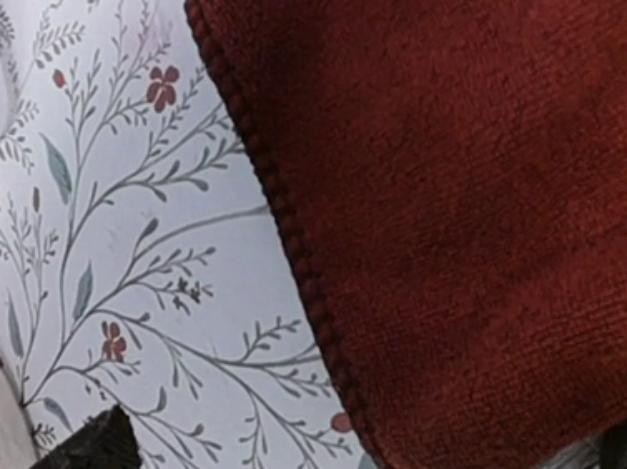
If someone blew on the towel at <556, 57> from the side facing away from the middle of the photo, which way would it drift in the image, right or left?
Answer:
left
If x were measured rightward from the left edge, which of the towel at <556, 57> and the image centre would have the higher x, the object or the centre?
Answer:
the object
